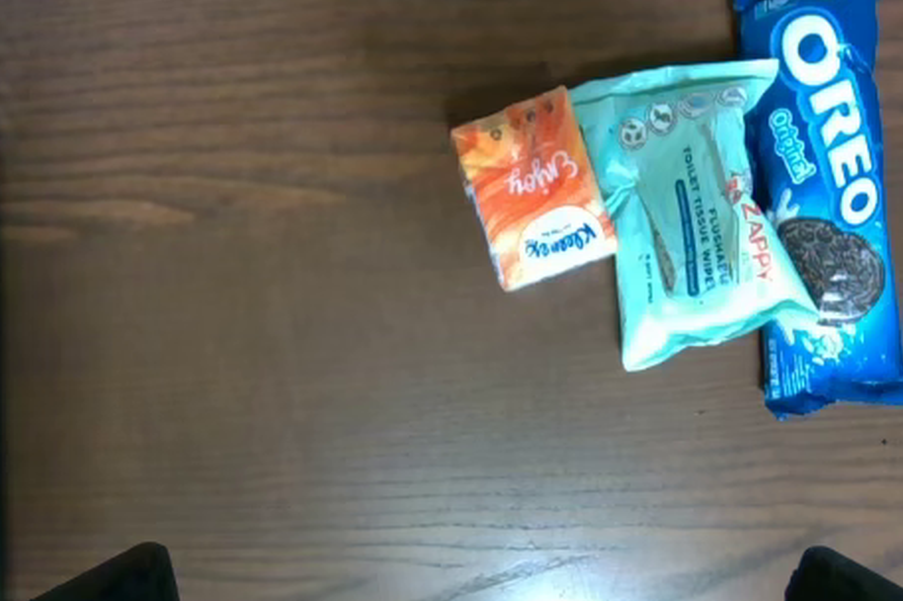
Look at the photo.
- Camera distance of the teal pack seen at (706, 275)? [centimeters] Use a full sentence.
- The teal pack seen at (706, 275) sits 25.8 cm from the camera.
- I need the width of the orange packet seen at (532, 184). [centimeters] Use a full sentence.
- To fit around the orange packet seen at (532, 184), the fingers should spread 5.0 cm.
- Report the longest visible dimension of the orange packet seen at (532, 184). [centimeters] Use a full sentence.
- Lengthwise, the orange packet seen at (532, 184) comes in at around 7.4 cm.
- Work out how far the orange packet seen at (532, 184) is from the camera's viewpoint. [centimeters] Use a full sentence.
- The photo places the orange packet seen at (532, 184) at a depth of 27.1 cm.
